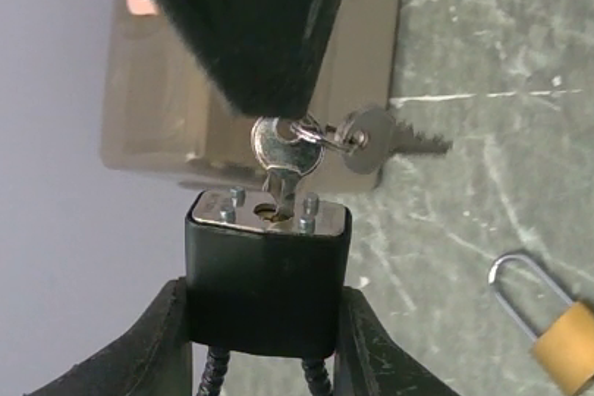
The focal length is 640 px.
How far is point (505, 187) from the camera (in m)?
0.515
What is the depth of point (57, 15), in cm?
68.4
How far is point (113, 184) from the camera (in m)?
0.748
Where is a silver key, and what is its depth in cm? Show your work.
Pixel: (286, 154)
Edge pixels: (268, 170), (322, 156)
Size in pixels = sqrt((322 - 268)**2 + (170 - 156)**2) = 56 px
True size ~ 1.1 cm
Depth = focal length * true size / size in pixels = 640 * 1.1 / 56 = 12.6 cm
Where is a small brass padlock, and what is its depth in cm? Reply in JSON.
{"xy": [575, 349], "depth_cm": 44.2}
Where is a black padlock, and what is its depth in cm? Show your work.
Pixel: (264, 264)
Edge pixels: (187, 267), (343, 280)
Size in pixels = sqrt((343 - 187)**2 + (280 - 267)**2) = 157 px
True size ~ 3.2 cm
Depth = focal length * true size / size in pixels = 640 * 3.2 / 157 = 13.0 cm
